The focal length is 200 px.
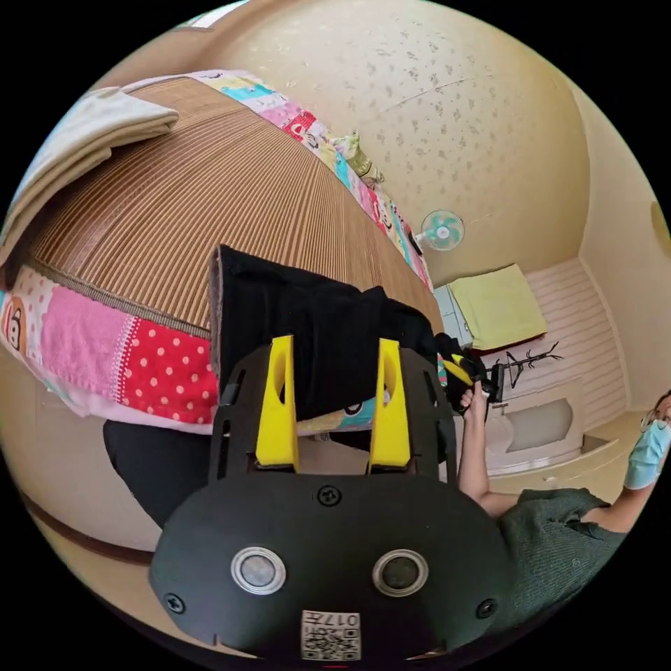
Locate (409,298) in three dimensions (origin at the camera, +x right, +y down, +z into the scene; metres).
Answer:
(0.458, -0.280, 1.218)

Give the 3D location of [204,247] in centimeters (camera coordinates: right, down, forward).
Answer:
(-24.6, -17.2, 28.4)

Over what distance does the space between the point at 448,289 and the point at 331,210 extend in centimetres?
301.5

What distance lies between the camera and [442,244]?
193.2 cm

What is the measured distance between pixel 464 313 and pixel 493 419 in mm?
1744

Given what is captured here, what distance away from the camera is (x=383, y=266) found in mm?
1015

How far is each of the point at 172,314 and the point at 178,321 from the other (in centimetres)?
1.3

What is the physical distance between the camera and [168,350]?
0.209 metres

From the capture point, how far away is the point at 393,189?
69.74 inches

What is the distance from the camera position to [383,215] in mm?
1439

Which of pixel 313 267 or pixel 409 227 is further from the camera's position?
pixel 409 227

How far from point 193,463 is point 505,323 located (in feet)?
11.804

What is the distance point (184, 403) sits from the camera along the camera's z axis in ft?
0.702

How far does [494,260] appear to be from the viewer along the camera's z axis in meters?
2.501

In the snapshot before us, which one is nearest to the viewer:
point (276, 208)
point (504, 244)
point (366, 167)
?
point (276, 208)

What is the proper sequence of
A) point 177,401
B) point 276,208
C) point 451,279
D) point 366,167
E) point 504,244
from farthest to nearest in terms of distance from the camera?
1. point 451,279
2. point 504,244
3. point 366,167
4. point 276,208
5. point 177,401

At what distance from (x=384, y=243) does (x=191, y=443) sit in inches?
53.32

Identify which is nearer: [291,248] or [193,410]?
[193,410]

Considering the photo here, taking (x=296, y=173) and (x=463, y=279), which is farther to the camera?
(x=463, y=279)

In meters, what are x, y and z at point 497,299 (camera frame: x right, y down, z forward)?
(2.564, -0.688, 2.547)

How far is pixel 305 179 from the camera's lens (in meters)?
0.626

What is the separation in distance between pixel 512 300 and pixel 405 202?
2302mm

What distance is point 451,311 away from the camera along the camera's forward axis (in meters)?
2.906
